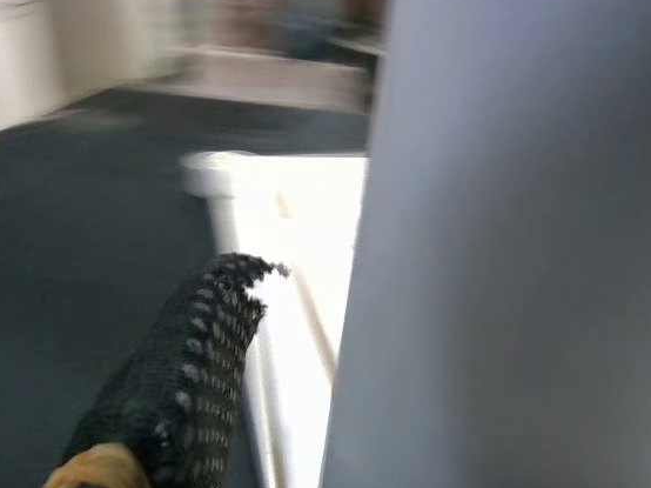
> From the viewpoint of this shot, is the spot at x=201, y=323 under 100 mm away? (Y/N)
Y
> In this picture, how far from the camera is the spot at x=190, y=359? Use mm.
67
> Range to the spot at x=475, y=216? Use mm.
56
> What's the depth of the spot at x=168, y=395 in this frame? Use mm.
63
